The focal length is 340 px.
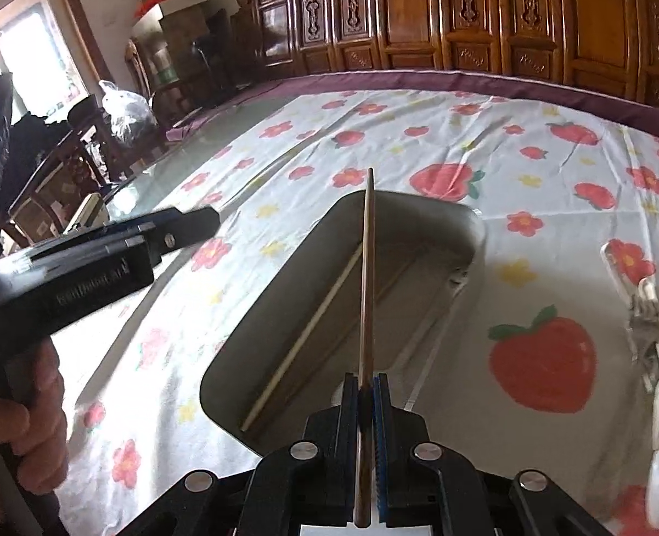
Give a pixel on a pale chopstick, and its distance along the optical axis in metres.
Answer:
[302,336], 0.254 metres

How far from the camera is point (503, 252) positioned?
0.257 metres

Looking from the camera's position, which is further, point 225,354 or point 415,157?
point 415,157

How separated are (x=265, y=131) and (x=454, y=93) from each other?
36.1cm

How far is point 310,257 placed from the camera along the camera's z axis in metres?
0.256

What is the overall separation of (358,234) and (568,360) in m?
0.198

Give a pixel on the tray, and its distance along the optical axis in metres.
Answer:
(268, 316), 0.229 metres

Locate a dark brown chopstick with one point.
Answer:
(367, 272)

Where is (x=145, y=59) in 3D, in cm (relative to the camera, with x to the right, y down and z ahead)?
(-103.3, -115.8, 139.0)

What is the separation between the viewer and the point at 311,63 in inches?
54.22

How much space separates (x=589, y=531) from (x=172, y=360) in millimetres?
313

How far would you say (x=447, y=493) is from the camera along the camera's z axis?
5.7 cm

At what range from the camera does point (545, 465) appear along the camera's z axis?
140 millimetres

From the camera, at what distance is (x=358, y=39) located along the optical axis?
1179 millimetres

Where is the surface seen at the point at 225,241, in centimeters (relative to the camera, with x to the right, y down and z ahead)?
(-12.1, -3.2, 38.1)

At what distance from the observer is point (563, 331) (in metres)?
0.193

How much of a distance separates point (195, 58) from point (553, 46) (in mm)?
1644

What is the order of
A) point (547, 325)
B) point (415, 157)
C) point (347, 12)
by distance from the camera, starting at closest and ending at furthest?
point (547, 325)
point (415, 157)
point (347, 12)

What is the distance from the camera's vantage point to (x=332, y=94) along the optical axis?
68.4 centimetres

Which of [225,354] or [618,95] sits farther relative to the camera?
[618,95]
